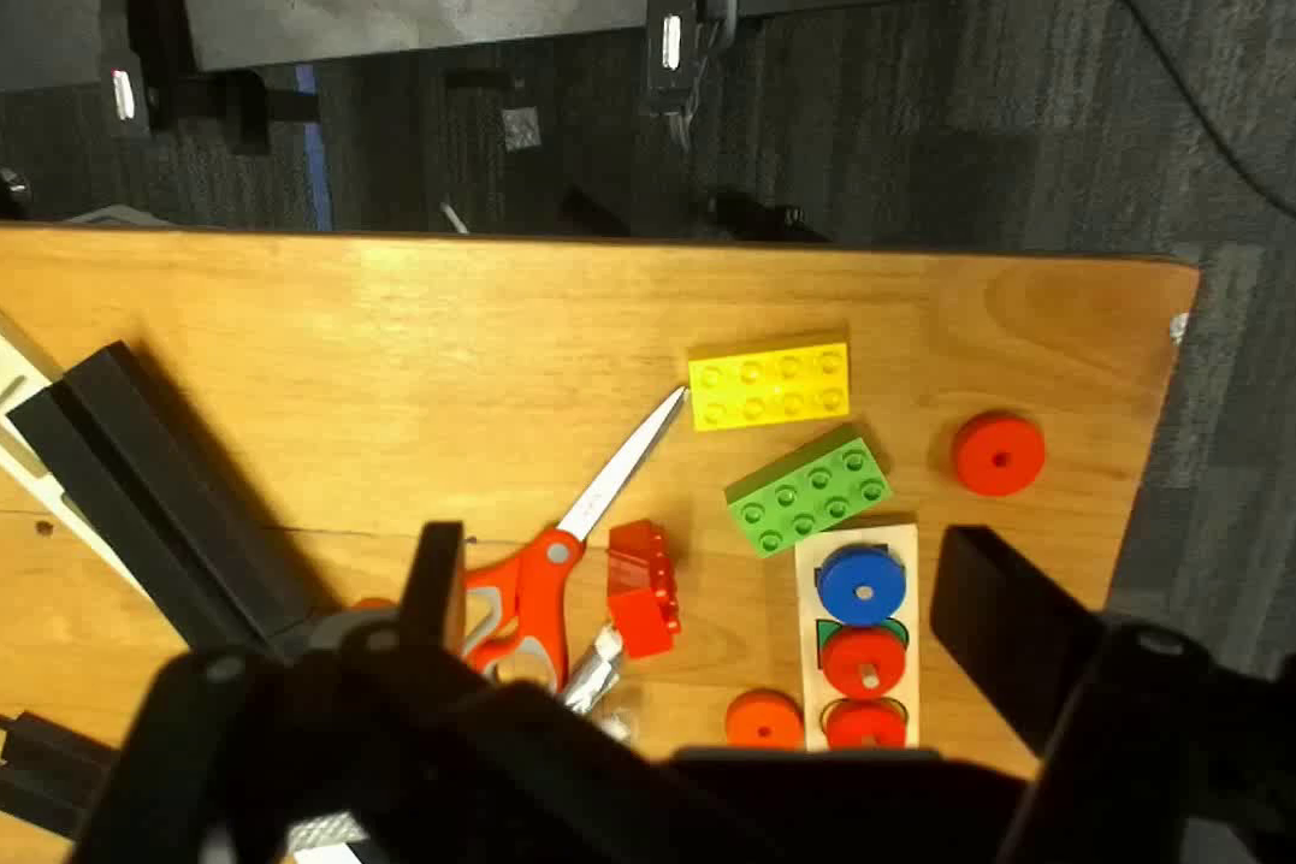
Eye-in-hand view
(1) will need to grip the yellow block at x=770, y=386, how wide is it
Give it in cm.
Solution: Close to 3.4 centimeters.
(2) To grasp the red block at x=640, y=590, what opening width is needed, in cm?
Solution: I'd put it at 2.9 centimeters.
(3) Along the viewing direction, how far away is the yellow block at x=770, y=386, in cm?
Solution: It's roughly 36.9 centimeters from the lens.
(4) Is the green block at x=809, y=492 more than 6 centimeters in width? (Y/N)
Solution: N
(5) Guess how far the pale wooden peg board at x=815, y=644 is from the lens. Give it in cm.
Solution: I'd say 42.0 centimeters.
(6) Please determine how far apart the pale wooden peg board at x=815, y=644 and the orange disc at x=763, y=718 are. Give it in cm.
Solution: Straight line: 5.0 centimeters.
